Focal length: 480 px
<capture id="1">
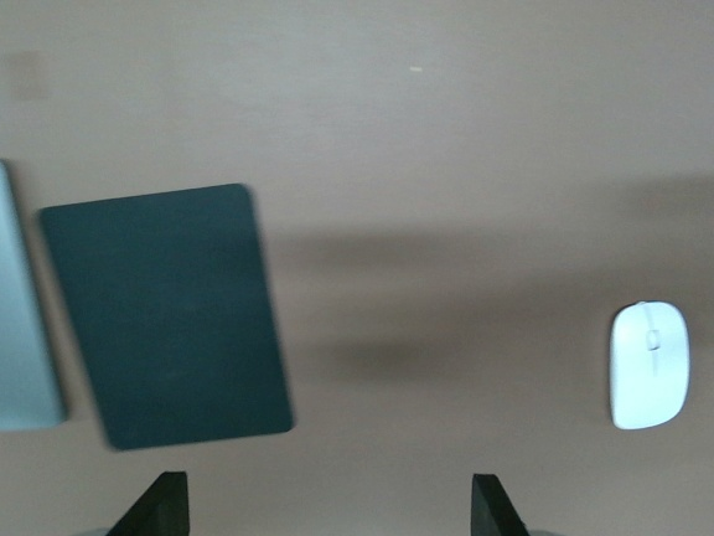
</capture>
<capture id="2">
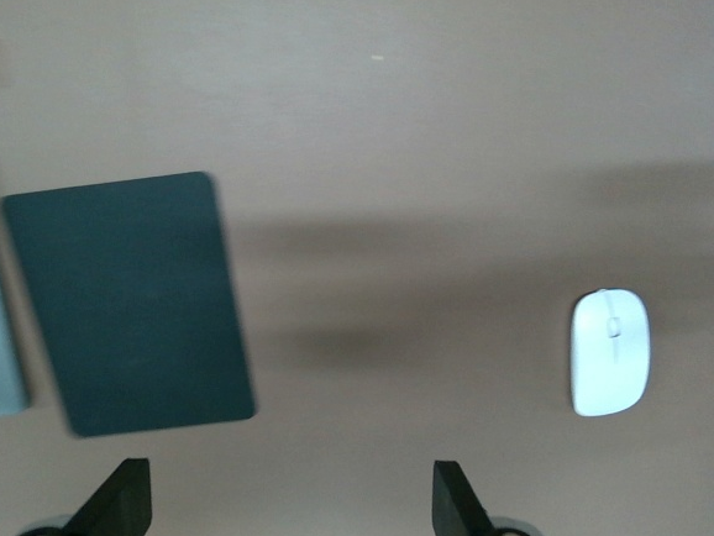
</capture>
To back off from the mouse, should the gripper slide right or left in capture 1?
left
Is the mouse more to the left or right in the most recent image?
right
